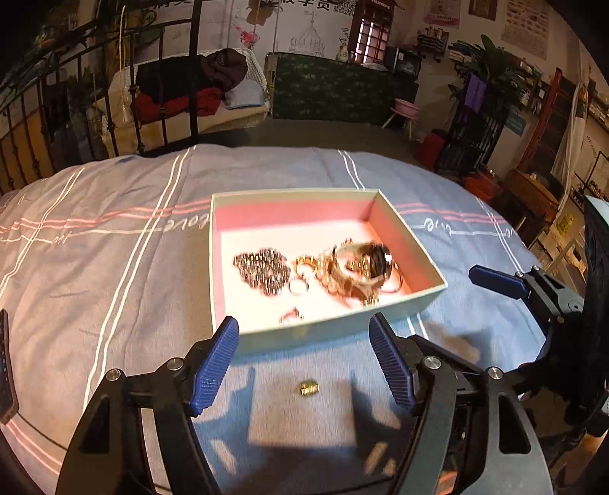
1. Estimate how far from the lens point x=313, y=273 is. No need to be exact. Reply in plain English.
Looks like 234 millimeters.
2. Farther one, point x=169, y=295 or point x=148, y=225? Reply in plain English.
I think point x=148, y=225.
3. How far from the camera would you say point x=257, y=93 is? No need to be exact. Reply in plain English.
That's 1204 millimeters.
4. Is it point x=421, y=98 or point x=401, y=232 that's farther from the camera? Reply in plain English.
Farther: point x=421, y=98
5. Are the camera and point x=271, y=289 separated by more than 90 millimeters? Write 1 for yes and 0 for no.
1
